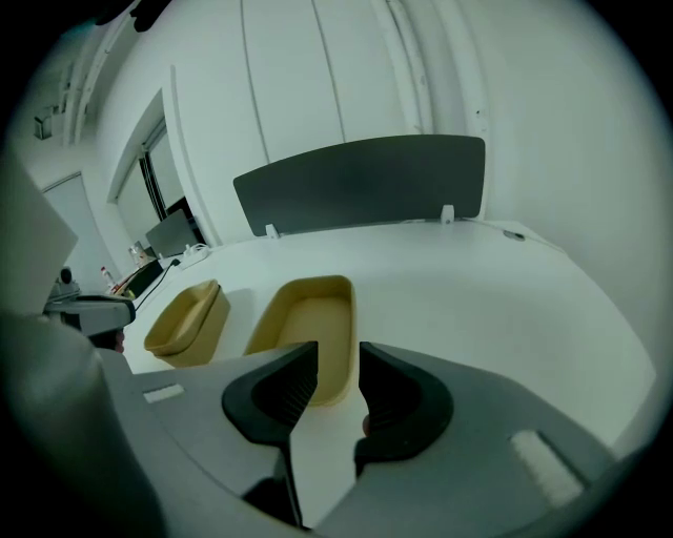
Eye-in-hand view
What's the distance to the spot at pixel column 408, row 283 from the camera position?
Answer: 254 mm
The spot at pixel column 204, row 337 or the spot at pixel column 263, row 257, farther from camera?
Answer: the spot at pixel column 263, row 257
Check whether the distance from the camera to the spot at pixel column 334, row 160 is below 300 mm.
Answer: no
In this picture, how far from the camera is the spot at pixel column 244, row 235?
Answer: 726 mm
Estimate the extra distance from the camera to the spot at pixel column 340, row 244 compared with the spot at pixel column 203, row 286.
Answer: 148 mm
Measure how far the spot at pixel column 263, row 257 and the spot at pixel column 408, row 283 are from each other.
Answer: 394 mm
